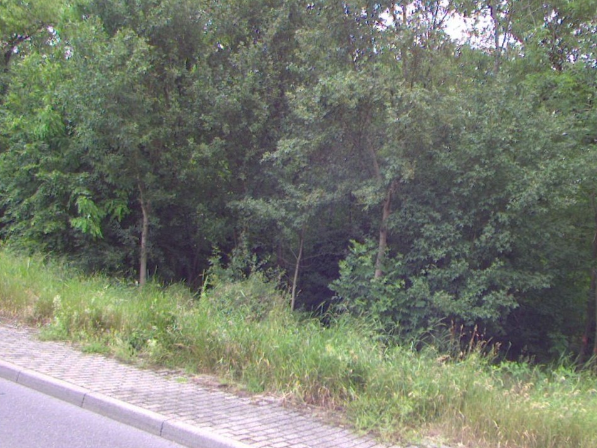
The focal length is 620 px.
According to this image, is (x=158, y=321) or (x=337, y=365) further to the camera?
(x=158, y=321)

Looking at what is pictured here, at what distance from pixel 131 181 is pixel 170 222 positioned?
142 cm

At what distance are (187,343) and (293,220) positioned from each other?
20.2 feet

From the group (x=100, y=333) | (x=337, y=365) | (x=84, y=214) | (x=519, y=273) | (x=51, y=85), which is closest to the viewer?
(x=337, y=365)

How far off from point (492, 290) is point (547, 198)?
1758mm

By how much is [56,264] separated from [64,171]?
2.54 meters

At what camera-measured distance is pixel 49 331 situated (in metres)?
8.23

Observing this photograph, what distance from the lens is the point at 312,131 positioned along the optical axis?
43.8ft

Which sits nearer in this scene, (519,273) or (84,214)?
(519,273)

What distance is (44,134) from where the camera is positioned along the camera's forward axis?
614 inches

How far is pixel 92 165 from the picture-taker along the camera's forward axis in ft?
51.5

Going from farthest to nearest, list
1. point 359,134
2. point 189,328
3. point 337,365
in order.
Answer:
point 359,134, point 189,328, point 337,365

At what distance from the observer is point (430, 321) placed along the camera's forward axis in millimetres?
9811

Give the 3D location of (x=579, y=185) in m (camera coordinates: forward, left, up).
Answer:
(9.65, -4.51, 0.60)

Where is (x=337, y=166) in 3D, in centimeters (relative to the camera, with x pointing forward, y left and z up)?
(1262, -83, 111)

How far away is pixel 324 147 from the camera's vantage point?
11.7 meters

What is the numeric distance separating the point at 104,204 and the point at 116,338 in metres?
8.37

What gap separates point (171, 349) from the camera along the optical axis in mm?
7249

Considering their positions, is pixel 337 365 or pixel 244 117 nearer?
pixel 337 365

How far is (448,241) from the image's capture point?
10.2 metres

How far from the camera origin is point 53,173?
584 inches

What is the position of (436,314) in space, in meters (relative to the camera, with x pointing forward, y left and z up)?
(10.56, -2.43, -1.53)

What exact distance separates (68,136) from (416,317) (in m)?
10.4
